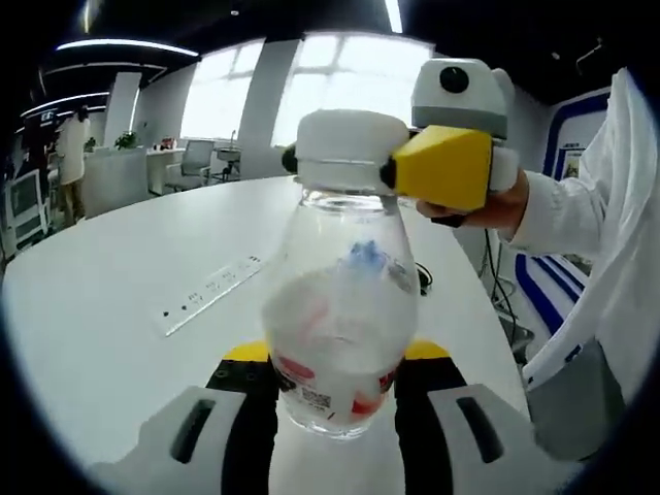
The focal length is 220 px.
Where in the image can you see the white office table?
[124, 268]

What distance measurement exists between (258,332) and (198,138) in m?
4.09

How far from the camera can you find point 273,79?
2.20 m

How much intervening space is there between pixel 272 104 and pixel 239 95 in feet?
2.59

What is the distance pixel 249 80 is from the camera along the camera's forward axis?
7.791 ft

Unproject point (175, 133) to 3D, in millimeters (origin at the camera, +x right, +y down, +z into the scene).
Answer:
(-3261, -2261, 3065)

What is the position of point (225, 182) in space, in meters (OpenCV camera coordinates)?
(-1.512, -0.857, 2.592)

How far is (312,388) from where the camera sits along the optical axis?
0.228 feet

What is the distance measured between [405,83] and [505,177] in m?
2.62

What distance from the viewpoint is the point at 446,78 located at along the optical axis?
105mm

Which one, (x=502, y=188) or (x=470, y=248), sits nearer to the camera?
(x=502, y=188)

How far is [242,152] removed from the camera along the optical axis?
2695mm

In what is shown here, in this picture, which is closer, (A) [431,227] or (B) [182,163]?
(A) [431,227]

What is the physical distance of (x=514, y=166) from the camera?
0.235ft

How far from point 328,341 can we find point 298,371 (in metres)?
0.02

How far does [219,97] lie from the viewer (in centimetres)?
258.9

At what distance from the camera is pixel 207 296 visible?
0.996 ft

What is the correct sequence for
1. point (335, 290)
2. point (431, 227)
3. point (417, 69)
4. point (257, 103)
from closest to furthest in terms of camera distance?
point (335, 290) → point (431, 227) → point (417, 69) → point (257, 103)
